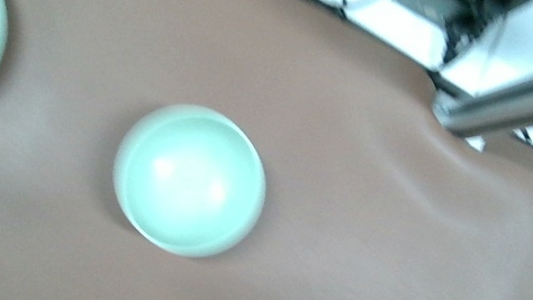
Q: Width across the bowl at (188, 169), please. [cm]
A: 16.2
